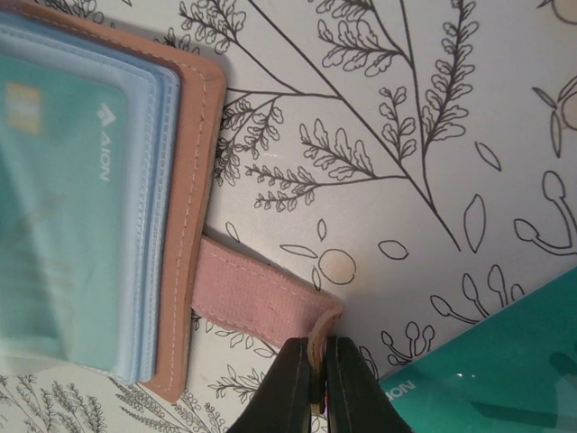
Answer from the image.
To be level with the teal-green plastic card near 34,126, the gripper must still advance 2.2 cm.
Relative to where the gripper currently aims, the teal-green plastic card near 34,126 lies 7.2 cm to the left and 5.2 cm up.
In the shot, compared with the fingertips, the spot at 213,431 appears lower.
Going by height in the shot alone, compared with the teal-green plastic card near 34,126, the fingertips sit lower.
